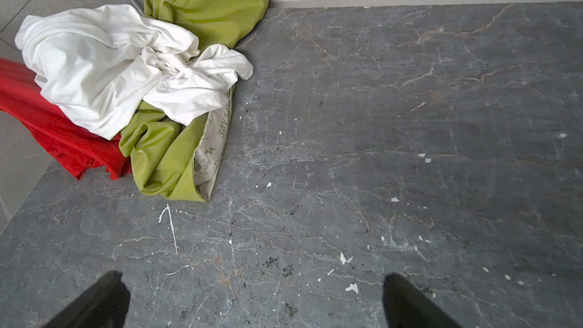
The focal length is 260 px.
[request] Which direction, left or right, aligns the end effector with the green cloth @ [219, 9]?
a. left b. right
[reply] a. left
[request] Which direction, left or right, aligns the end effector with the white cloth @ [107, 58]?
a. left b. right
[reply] a. left
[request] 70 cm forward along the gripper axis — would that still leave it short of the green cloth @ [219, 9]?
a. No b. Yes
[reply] a. No
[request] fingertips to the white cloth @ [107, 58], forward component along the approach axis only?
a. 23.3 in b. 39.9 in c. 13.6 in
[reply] c. 13.6 in
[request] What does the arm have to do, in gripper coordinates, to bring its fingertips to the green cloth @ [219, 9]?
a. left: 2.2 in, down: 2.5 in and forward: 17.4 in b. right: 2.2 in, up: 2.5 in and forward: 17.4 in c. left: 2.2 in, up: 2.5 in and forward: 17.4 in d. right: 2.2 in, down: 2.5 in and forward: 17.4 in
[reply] c. left: 2.2 in, up: 2.5 in and forward: 17.4 in
